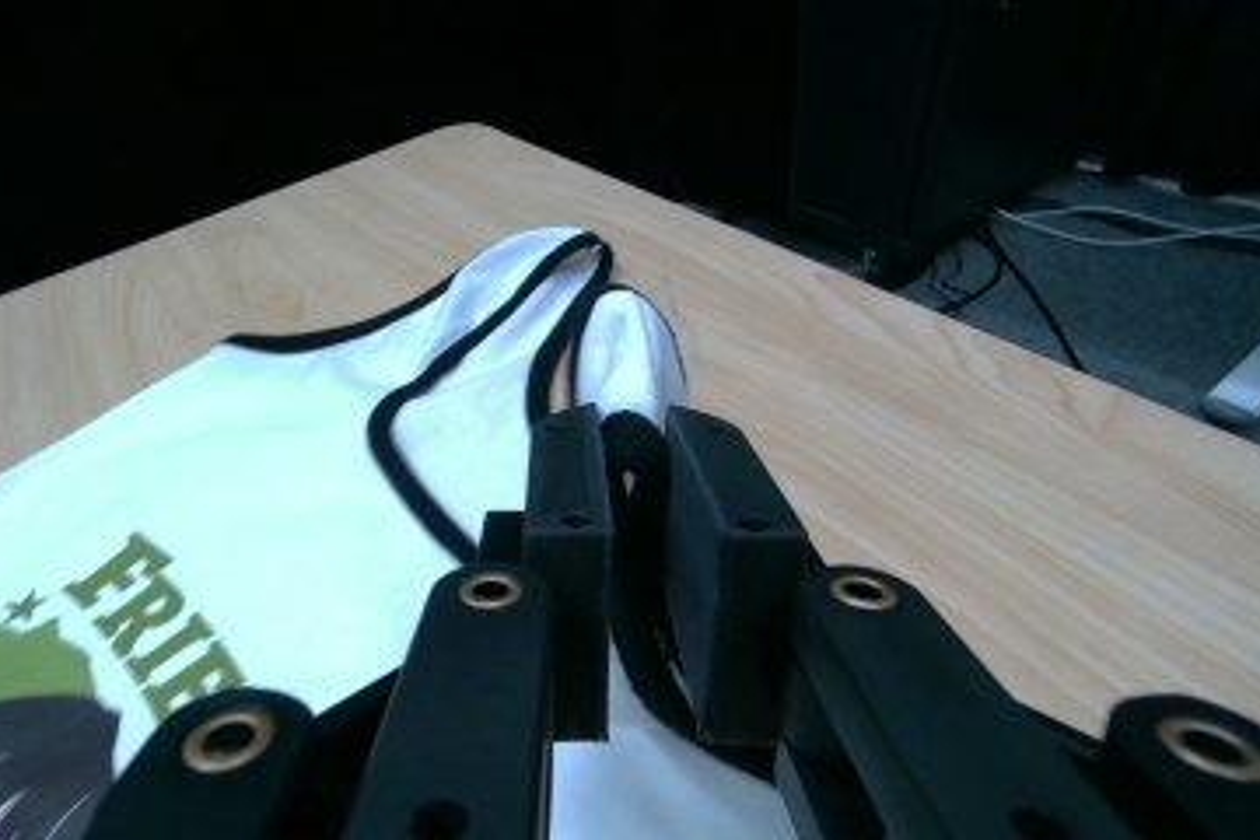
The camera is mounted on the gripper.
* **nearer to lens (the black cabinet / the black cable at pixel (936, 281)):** The black cabinet
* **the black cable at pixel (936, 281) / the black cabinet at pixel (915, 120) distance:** 14.7 inches
